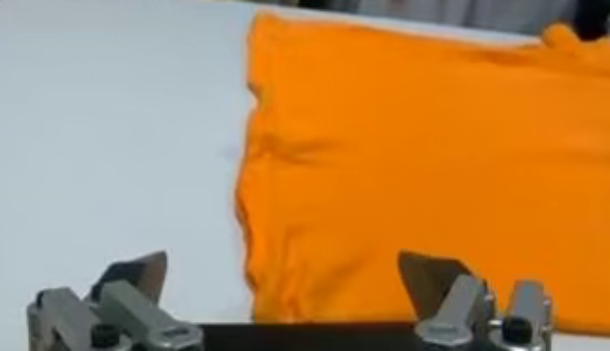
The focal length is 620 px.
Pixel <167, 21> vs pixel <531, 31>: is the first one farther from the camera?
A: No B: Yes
A
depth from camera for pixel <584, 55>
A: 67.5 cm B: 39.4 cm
A
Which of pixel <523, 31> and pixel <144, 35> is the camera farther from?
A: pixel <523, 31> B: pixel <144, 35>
A
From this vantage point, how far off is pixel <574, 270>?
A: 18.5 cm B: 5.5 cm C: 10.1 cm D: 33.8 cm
D
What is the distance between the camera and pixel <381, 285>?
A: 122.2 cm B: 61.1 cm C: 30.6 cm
C
